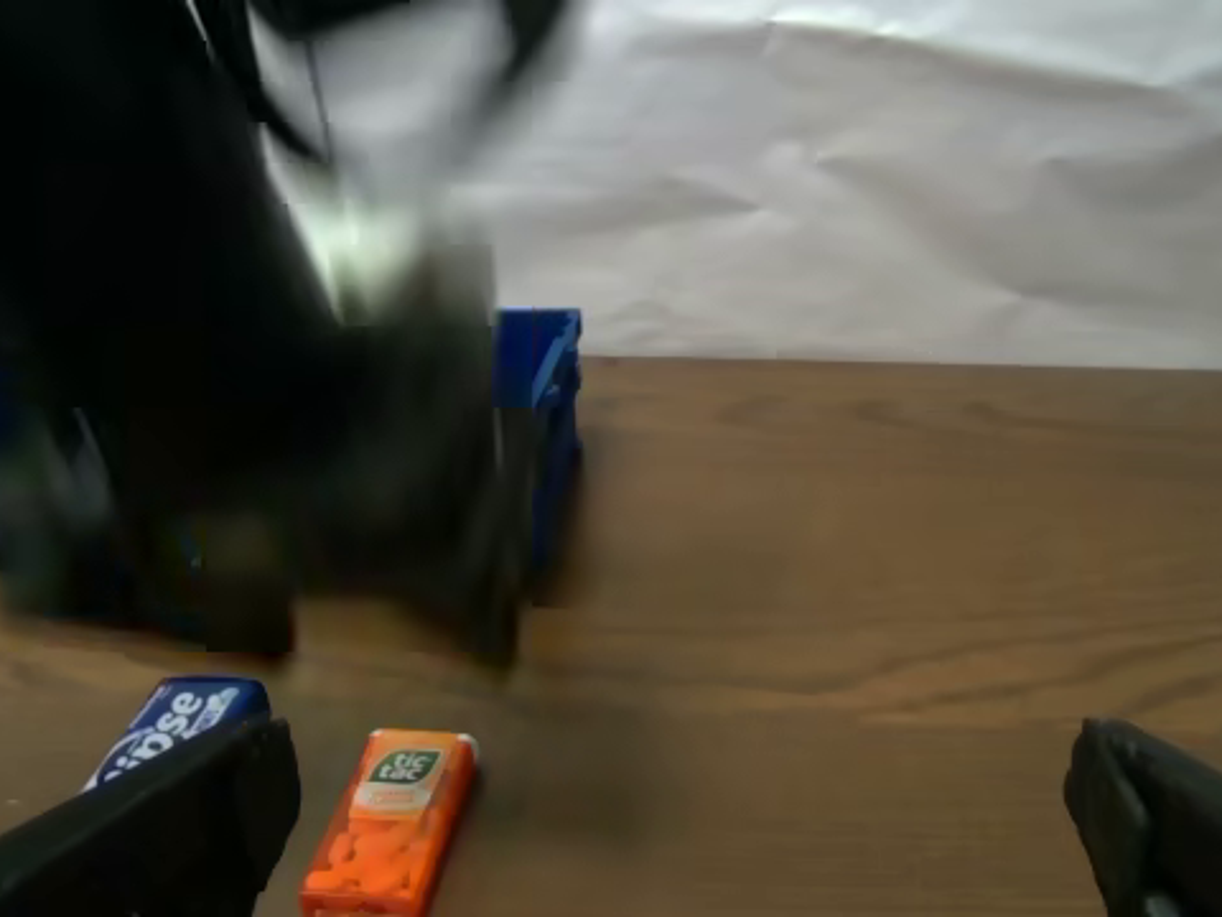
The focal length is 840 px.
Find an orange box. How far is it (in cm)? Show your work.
Pixel: (398, 816)
Edges: (340, 807), (447, 848)
Apparent size = √((447 − 340)² + (848 − 807)²) = 115 px
True size ≈ 3.8 cm
Distance from the camera = focal length × true size ÷ apparent size = 840 × 3.8 ÷ 115 = 27.8 cm
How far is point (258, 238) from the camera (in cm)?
14.6
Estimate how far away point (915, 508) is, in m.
0.446
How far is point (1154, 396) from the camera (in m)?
0.563
